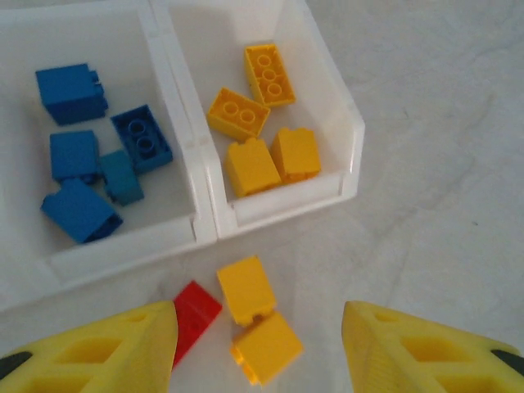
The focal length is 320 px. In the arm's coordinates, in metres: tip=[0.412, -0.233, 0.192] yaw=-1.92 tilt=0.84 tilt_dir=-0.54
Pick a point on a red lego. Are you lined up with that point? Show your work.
Red lego: pixel (195, 315)
Spot straight below the gripper: (217, 319)
Offset right in the image ≈ -0.016 m
Offset up in the image ≈ 0.003 m
Image right, in the arm's axes = (cos(yaw), sin(yaw)) = (cos(-1.92), sin(-1.92)) = (-0.342, -0.940)
Image up, in the arm's axes = (-sin(yaw), cos(yaw)) = (0.940, -0.342)
Move = offset right * image right + offset up * image up = -0.016 * (-0.342, -0.940) + 0.003 * (0.940, -0.342) = (0.008, 0.014) m
Goal = tip + move = (0.412, -0.233) + (0.008, 0.014) = (0.420, -0.219) m
Length of the move = sqrt(0.008^2 + 0.014^2) = 0.016 m
Lined up (within 0.02 m)? 0.016 < 0.02, so yes
